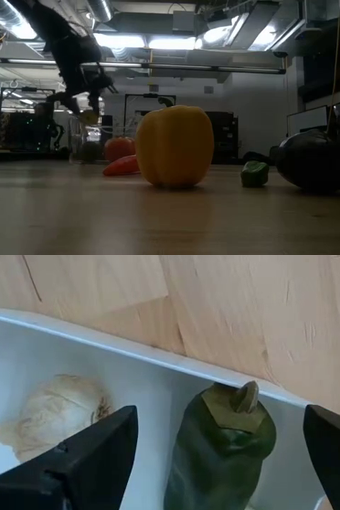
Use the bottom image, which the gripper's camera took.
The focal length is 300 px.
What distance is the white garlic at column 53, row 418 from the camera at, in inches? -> Maybe 5 in.
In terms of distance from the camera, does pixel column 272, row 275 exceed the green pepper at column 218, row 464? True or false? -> True.
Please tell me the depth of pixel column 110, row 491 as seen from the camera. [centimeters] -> About 7 cm.
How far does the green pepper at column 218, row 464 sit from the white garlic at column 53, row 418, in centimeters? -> It comes to 7 cm.
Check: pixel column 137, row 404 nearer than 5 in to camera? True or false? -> False.
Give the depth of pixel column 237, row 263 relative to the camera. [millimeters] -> The depth is 159 mm.
